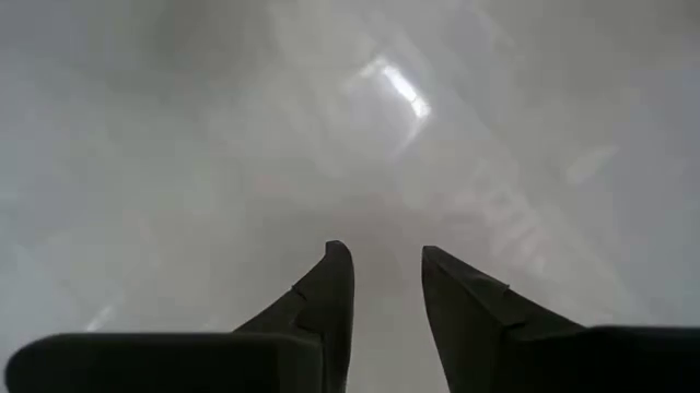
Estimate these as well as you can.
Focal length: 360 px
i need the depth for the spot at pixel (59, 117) 16.0 centimetres.
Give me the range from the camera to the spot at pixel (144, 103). 16.0 centimetres.
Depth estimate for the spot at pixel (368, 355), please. 16.1 centimetres.
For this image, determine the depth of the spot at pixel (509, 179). 15.9 centimetres.
